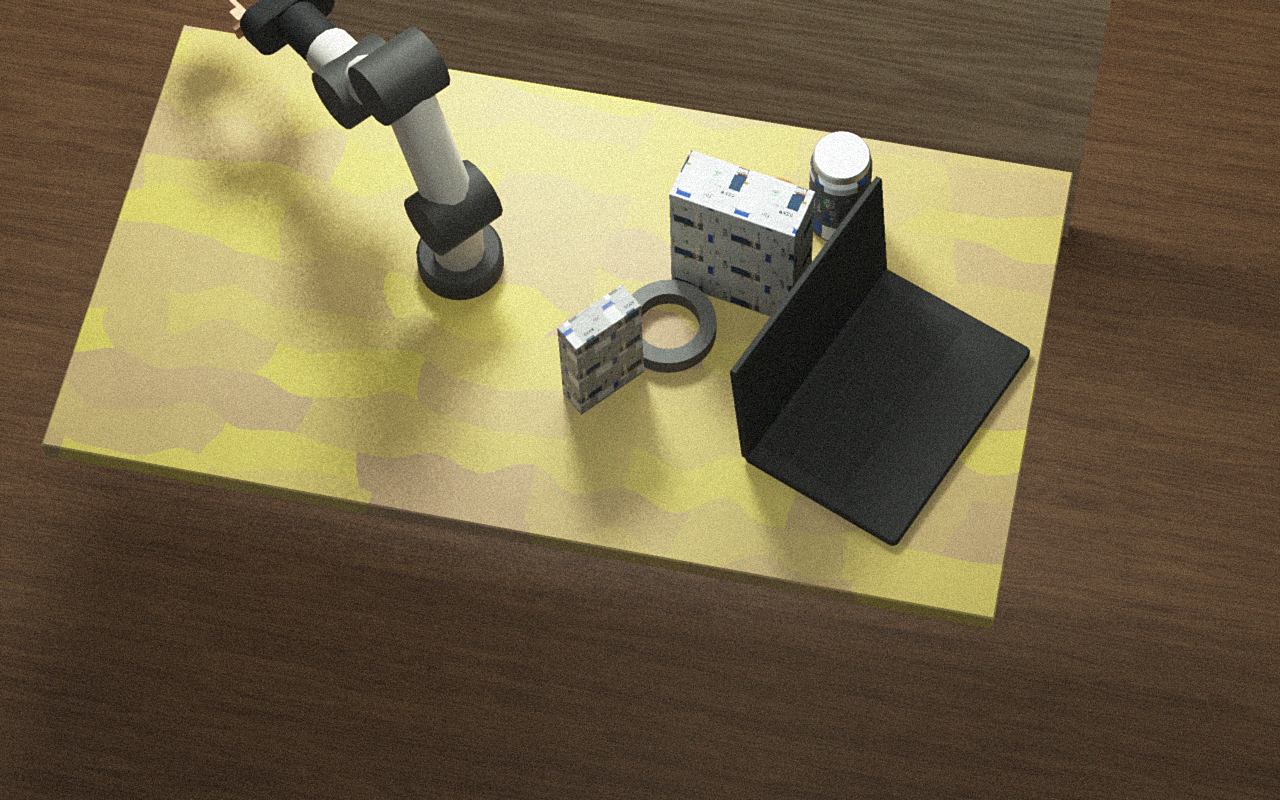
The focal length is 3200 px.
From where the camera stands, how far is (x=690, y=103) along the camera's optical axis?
4615mm

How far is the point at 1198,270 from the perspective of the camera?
4.682 m

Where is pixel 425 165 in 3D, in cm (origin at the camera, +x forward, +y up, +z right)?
(370.1, 27.1, -24.8)

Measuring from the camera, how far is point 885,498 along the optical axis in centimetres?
372.3

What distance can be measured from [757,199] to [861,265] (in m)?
0.170

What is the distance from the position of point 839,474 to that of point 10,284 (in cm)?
153.8

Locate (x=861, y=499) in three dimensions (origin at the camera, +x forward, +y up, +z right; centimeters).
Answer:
(372.3, -11.6, 25.8)

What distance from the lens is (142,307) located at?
3.882 m

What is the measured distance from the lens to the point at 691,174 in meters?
3.715

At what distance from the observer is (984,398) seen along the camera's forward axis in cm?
378.3

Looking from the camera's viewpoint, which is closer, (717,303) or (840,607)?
(717,303)

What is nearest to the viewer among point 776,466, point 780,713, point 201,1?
point 776,466

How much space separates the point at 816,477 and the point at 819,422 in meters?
0.073

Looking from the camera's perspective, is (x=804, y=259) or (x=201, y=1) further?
(x=201, y=1)

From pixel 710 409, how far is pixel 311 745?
2.947 feet

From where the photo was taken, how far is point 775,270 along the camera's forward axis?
375.5 cm

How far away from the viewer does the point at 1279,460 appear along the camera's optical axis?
4.532m
